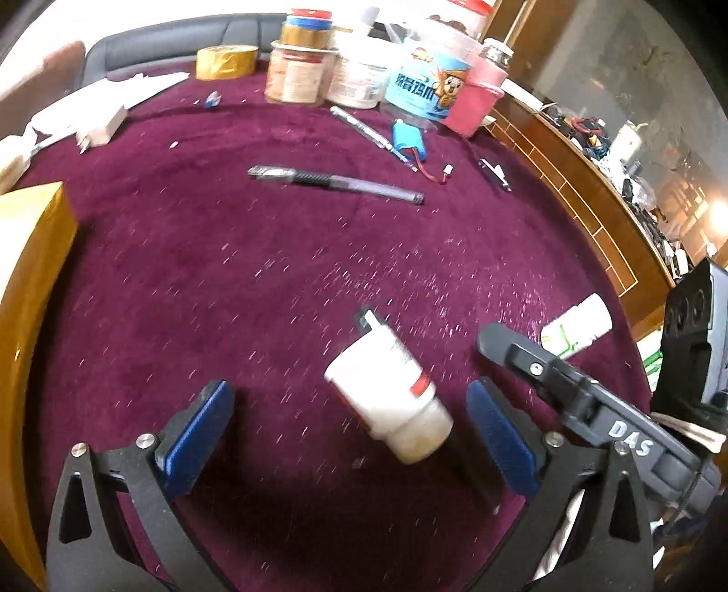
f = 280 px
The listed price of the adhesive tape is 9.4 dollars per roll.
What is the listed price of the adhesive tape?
9.4 dollars per roll
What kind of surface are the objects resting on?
The objects are resting on a surface covered with dark maroon, velvety fabric.
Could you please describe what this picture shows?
The picture shows a gripper with blue-padded fingers above a maroon cloth on which a white bottle, pens, a roll of tape and several containers are placed.
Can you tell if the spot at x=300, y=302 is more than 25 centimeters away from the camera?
no
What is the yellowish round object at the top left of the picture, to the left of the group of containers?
It is a roll of yellowish-brown tape.
